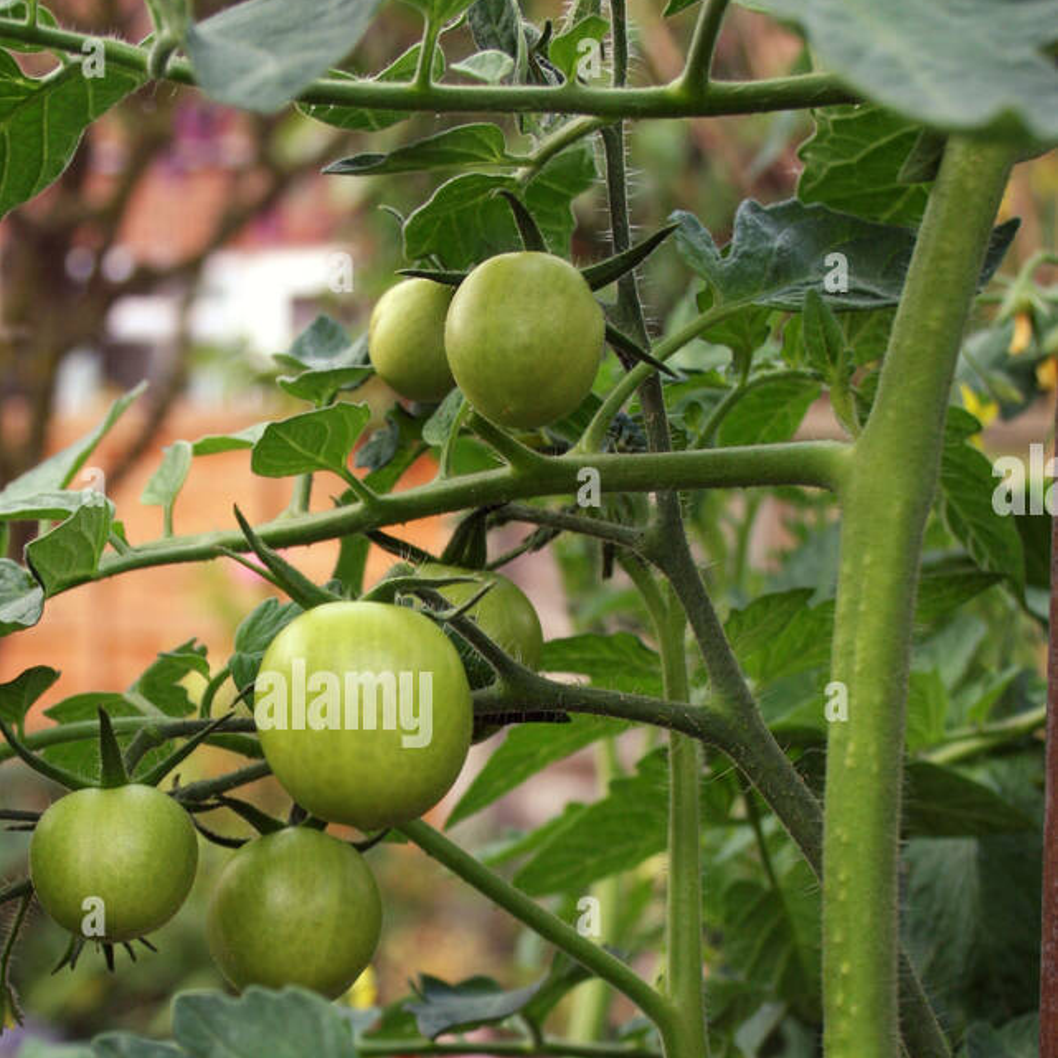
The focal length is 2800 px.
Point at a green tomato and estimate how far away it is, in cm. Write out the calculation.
Pixel: (363, 712)
Opposite edges: (322, 608), (405, 817)
Size in the image = sqrt((405 - 322)^2 + (817 - 608)^2) = 225 px
True size: about 3.9 cm
Depth = focal length * true size / size in the image = 2800 * 3.9 / 225 = 48.5 cm
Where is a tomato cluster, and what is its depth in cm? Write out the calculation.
Pixel: (347, 674)
Opposite edges: (210, 949), (575, 274)
Size in the image = sqrt((575 - 210)^2 + (949 - 274)^2) = 767 px
True size: about 13.5 cm
Depth = focal length * true size / size in the image = 2800 * 13.5 / 767 = 49.3 cm
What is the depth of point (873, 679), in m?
0.483
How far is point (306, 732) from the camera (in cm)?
47.8
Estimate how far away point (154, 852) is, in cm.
50.1
